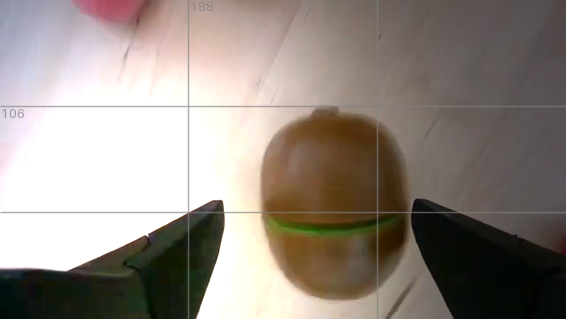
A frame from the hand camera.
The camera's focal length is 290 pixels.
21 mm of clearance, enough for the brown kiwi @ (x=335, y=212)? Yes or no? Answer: No
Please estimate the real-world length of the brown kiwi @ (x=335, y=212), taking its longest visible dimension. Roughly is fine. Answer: 75 mm end to end.
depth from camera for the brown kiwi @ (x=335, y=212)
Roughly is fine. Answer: Depth: 88 mm.
